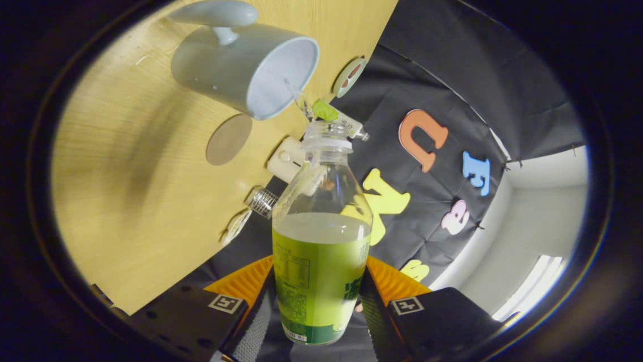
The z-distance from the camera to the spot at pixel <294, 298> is 8.5 cm.
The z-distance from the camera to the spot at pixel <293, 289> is 8.5 cm.
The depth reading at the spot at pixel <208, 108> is 18.6 cm.
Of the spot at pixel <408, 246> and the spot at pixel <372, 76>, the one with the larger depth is the spot at pixel <408, 246>.
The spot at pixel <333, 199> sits 9.4 cm from the camera.
